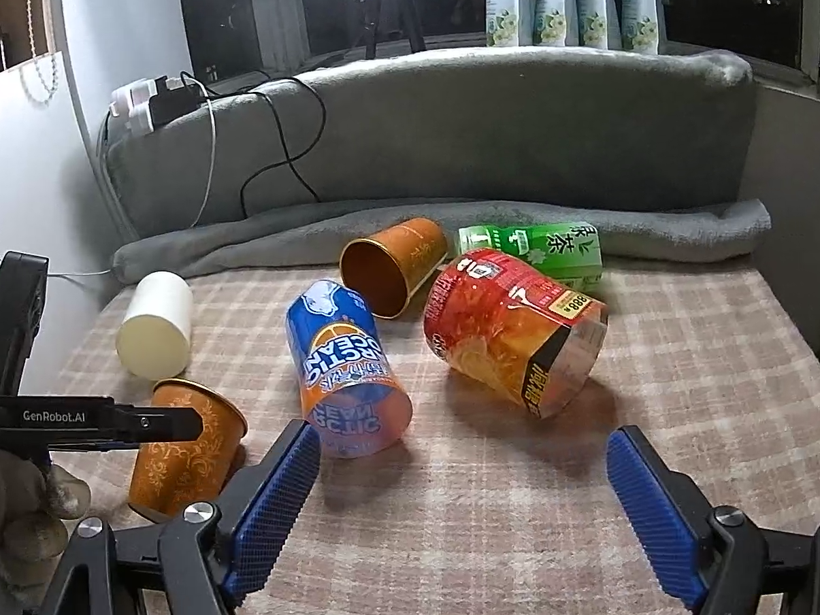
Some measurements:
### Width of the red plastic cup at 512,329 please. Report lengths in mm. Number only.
75

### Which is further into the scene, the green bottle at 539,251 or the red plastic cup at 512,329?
green bottle

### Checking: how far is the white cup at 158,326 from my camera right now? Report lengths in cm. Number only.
29.1

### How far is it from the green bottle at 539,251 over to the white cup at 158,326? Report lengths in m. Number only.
0.326

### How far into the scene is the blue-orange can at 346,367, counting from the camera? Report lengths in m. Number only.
0.226

